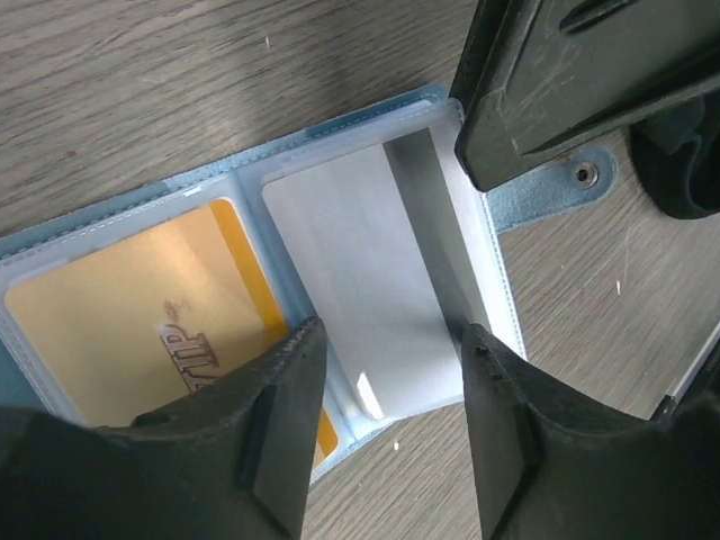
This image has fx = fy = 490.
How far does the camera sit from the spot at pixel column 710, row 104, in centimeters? 25 cm
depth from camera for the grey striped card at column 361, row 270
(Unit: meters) 0.15 m
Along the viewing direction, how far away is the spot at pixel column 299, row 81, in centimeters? 15 cm
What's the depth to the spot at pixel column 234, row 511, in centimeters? 7 cm
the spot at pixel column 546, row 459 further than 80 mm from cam no
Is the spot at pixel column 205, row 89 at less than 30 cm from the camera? yes
